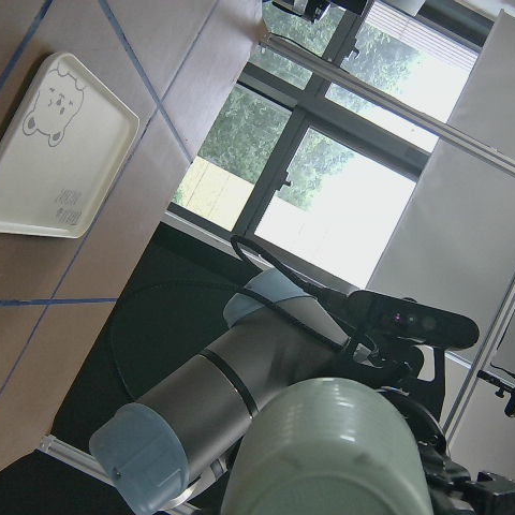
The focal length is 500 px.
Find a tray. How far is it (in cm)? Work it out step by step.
Position in the image: (69, 136)
Endpoints: (20, 233), (98, 80)
Apparent size = √((98 − 20)² + (233 − 80)²) = 172 px
Actual size ≈ 22.3 cm
Distance from the camera = focal length × actual size ÷ apparent size = 500 × 22.3 ÷ 172 = 64.8 cm
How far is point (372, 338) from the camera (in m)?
0.36
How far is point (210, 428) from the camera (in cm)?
34.5
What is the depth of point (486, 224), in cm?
254.5
